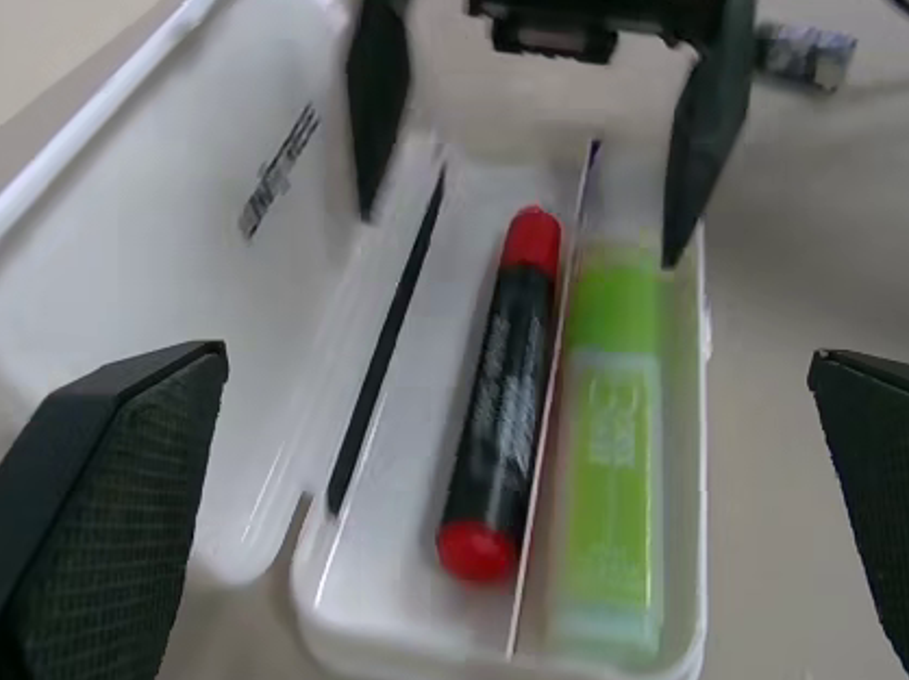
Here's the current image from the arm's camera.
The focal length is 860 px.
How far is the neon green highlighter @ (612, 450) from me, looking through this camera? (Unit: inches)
About 8.3 inches from the camera.
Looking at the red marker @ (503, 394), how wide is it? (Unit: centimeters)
Approximately 2.0 centimeters.
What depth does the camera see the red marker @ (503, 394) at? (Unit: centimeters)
Around 21.9 centimeters.
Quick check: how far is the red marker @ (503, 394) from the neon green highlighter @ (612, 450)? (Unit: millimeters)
Looks like 31 millimeters.
